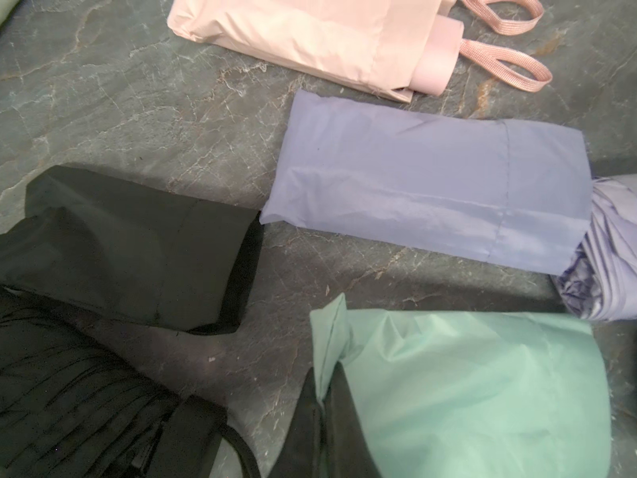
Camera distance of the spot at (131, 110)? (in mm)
Its depth is about 203 mm.

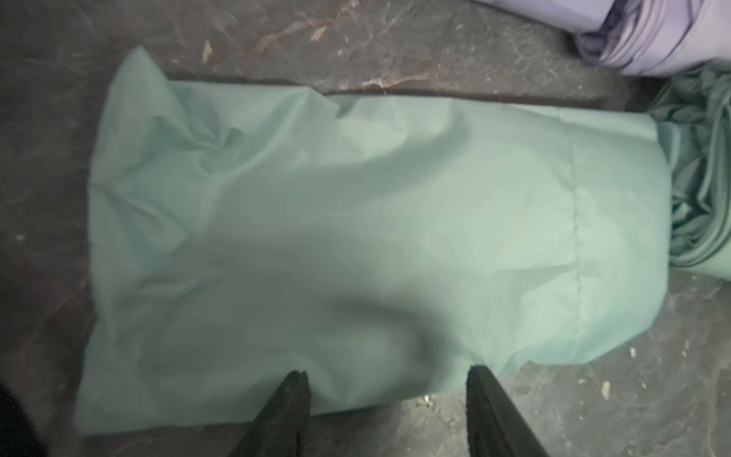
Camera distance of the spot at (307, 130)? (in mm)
Its depth is about 98 mm.

